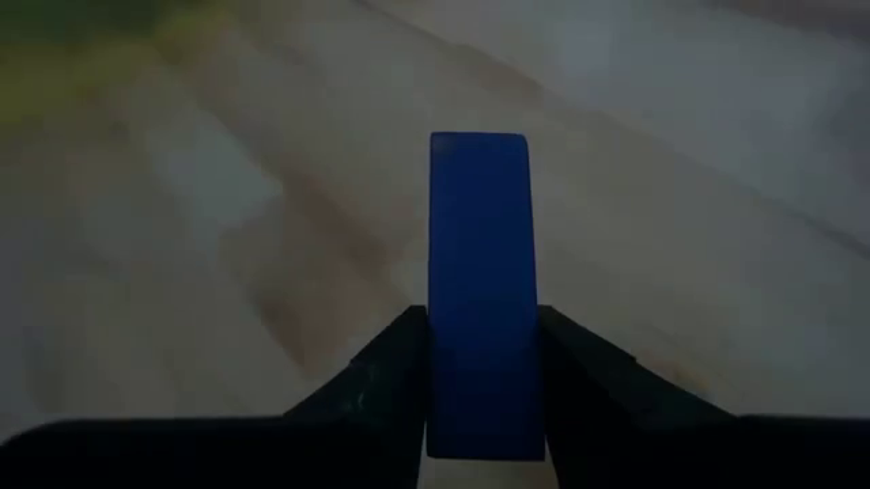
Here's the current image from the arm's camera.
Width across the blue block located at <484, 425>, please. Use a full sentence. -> Width-wise, the blue block located at <484, 425> comes in at 2.2 cm.
